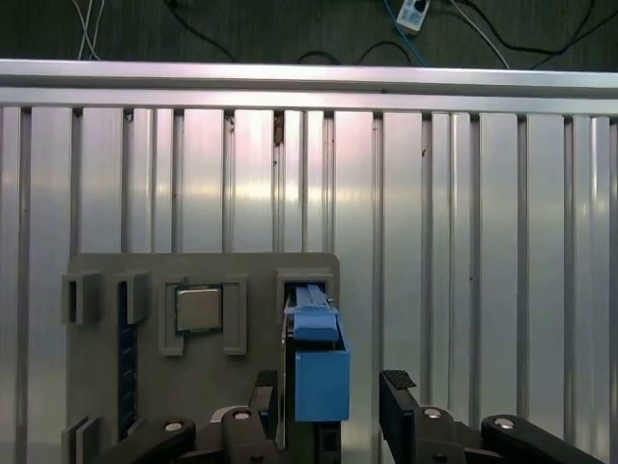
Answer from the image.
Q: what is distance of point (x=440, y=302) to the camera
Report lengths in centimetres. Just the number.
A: 31.1
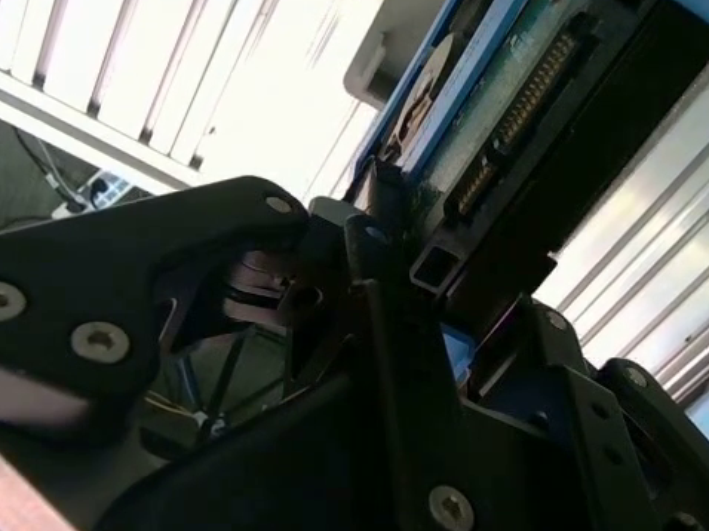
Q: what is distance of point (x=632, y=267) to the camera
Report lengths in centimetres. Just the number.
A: 47.1
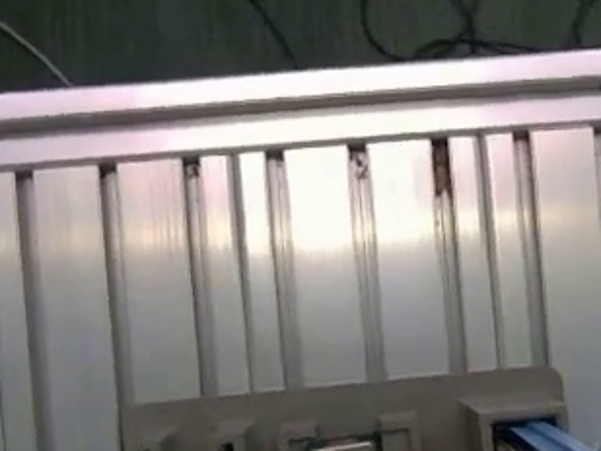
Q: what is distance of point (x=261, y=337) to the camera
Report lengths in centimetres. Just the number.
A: 37.1
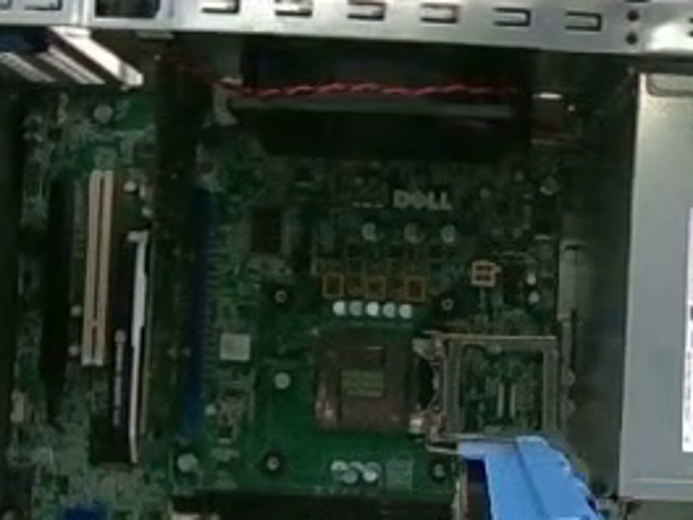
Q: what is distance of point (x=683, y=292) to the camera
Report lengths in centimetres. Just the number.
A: 32.0
